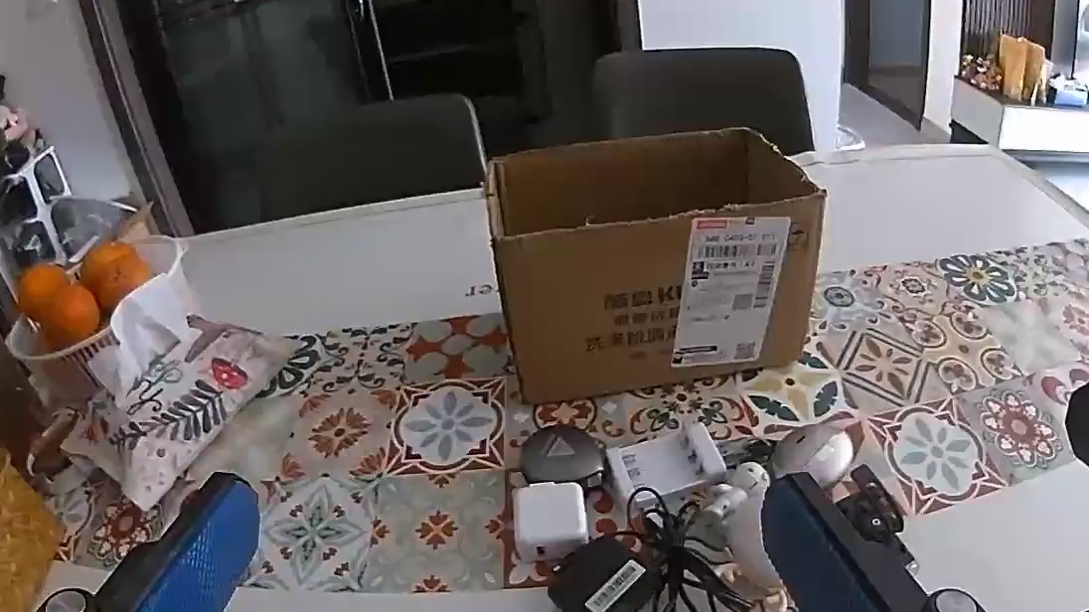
Operator: Which one is more distant from the lens: the white charger cube at <546, 510> or the cardboard box at <613, 308>?
Robot: It's the cardboard box.
Operator: Measure the width of the white charger cube at <546, 510> from the image. In m, please.
Robot: Something like 0.046 metres.
